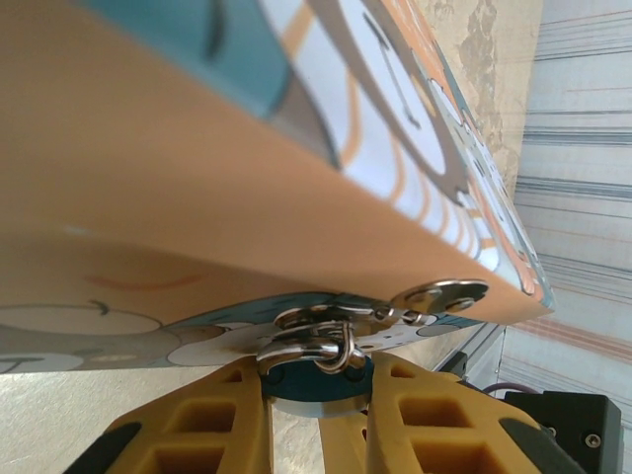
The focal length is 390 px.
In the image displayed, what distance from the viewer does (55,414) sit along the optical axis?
0.457 feet

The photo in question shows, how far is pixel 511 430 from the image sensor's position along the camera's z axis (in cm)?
6.0

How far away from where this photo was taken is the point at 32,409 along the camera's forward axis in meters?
0.13

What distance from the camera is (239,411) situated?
0.07 m

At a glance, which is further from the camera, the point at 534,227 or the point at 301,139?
the point at 534,227

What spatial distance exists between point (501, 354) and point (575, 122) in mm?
396

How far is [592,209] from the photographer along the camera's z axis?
1.815 feet

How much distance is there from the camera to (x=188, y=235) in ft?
0.15

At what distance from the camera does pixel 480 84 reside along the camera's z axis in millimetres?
379

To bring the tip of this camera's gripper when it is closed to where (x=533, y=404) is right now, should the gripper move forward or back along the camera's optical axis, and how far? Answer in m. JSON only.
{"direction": "forward", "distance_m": 0.063}

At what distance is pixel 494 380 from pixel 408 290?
728mm

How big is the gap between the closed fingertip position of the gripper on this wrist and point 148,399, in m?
0.11

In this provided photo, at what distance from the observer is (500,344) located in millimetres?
661

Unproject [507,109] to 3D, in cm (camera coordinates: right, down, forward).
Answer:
(23.0, -15.1, 45.4)

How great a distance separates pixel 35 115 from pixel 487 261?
0.205ft

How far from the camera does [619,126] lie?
51.5cm

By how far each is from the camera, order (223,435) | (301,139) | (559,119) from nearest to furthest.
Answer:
(301,139), (223,435), (559,119)

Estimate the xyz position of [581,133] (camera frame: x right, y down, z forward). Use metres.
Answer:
(0.381, -0.146, 0.543)

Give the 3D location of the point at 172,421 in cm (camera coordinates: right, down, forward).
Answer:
(-2.4, 3.1, 6.5)

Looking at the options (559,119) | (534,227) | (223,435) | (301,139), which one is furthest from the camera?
(534,227)

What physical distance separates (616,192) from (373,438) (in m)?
0.63

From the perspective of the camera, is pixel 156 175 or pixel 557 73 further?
pixel 557 73

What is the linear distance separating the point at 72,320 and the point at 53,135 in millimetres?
43

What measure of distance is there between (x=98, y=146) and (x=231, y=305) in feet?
0.13

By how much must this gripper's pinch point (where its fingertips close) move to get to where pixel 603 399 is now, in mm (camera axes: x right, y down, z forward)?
(104, 25, 47)

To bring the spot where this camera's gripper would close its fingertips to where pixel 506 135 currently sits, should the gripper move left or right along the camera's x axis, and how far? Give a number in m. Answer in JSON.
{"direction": "right", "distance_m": 0.235}

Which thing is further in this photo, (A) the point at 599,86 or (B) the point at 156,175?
(A) the point at 599,86
